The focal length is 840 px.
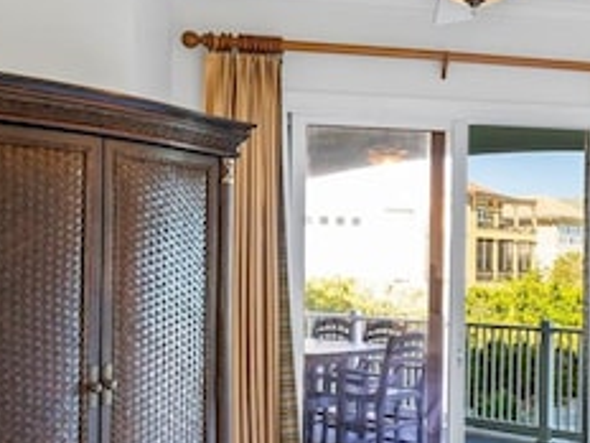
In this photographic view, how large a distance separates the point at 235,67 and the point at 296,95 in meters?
0.31

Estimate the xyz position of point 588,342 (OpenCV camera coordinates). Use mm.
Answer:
(1497, 621, 4101)

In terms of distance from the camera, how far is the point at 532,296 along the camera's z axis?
13.8 ft

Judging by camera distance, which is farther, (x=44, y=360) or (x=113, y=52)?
(x=113, y=52)

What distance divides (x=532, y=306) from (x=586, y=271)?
33cm

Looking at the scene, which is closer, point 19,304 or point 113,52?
point 19,304

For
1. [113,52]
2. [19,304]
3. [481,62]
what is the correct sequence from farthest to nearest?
[481,62] > [113,52] > [19,304]

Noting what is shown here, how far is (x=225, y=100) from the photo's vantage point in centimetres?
401

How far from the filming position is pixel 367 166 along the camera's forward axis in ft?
13.8

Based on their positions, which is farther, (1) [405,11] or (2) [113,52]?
(1) [405,11]

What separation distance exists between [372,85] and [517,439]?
6.46 feet

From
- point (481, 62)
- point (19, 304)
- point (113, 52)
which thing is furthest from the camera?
point (481, 62)

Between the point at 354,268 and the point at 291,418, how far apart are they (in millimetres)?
774

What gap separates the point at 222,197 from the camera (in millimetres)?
3079

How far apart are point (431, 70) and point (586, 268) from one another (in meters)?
1.28

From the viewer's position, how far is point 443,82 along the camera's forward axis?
4137 mm

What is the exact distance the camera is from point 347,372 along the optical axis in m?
4.21

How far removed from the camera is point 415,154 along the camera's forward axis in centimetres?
419

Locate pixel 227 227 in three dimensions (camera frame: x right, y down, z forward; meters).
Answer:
(-0.22, 0.03, 3.09)

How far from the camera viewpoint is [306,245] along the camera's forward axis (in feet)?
13.6

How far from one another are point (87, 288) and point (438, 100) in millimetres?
2112

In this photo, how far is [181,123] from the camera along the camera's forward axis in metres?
2.90

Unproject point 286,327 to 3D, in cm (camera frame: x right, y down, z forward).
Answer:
(-3, 49, 401)
